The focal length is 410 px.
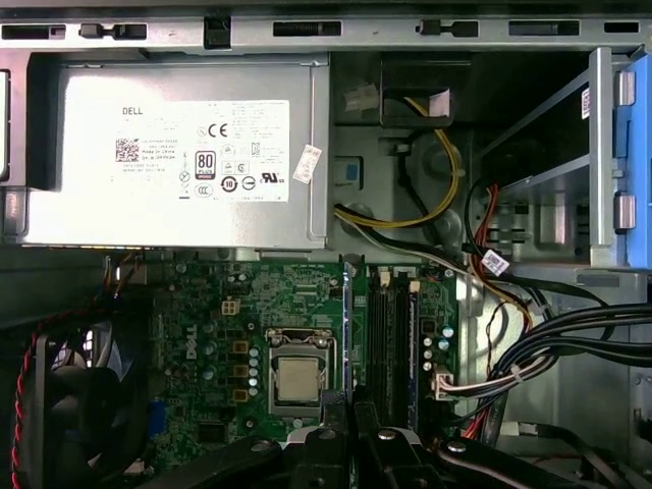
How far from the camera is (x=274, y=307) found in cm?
30.8

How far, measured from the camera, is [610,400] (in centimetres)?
30.8

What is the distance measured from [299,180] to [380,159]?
0.543 ft

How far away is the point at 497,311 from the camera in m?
0.311

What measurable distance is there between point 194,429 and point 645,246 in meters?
0.305

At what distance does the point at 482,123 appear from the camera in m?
0.292

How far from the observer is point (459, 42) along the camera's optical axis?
0.156 m

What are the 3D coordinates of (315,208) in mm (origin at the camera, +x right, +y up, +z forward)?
(-4, 16, 166)

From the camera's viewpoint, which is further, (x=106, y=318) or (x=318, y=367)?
(x=318, y=367)

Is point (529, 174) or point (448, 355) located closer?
point (529, 174)

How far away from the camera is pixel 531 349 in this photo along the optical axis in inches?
9.35

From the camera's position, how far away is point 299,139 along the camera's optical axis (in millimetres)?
167

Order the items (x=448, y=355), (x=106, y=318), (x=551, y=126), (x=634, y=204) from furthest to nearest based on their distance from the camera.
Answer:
(x=448, y=355), (x=106, y=318), (x=551, y=126), (x=634, y=204)

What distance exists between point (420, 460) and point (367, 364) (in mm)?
208

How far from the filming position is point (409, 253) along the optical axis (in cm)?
30.5

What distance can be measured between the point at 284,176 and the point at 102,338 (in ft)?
0.482

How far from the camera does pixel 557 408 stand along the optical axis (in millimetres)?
310

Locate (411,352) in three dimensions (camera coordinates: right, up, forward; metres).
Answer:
(0.063, -0.076, 0.293)

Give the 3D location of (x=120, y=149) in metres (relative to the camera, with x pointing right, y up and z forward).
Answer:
(-0.086, 0.042, 0.171)

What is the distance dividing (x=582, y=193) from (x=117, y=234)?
25.4cm

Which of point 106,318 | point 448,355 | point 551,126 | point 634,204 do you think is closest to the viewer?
point 634,204

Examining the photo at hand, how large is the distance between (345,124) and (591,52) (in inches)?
7.18

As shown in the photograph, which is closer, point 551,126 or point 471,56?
point 471,56
